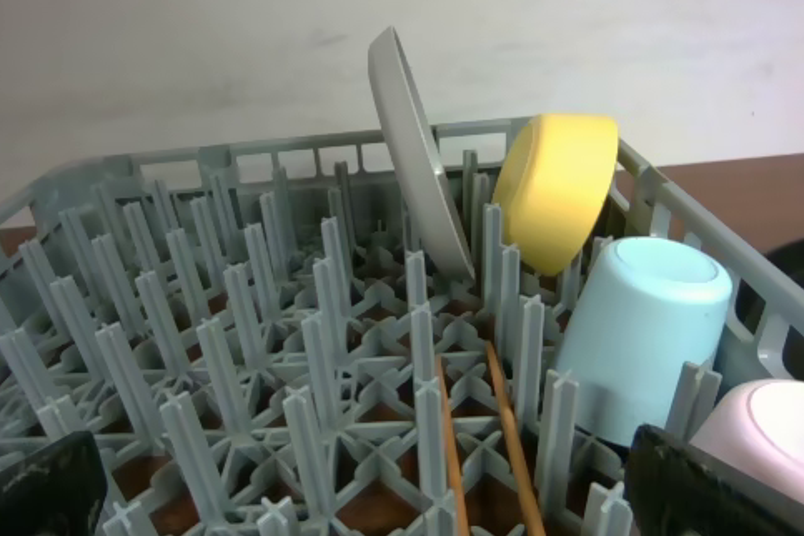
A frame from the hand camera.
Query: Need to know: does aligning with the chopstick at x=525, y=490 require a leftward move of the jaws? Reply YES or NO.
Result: NO
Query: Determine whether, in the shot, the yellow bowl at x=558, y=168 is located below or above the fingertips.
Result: Above
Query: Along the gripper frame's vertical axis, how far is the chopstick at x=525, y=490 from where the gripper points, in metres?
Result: 0.131 metres down
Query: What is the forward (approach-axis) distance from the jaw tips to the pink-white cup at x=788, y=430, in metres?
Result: 0.055 metres
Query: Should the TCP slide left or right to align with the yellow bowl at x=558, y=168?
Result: Right
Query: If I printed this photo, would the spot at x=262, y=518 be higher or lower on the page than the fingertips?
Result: Lower
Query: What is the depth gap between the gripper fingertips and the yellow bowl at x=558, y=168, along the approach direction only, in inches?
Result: 10.2 inches
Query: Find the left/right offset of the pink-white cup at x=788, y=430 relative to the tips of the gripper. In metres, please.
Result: 0.130 metres right
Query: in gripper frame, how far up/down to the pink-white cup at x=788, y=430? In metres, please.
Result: 0.045 metres down
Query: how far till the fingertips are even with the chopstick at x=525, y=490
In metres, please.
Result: 0.109 metres
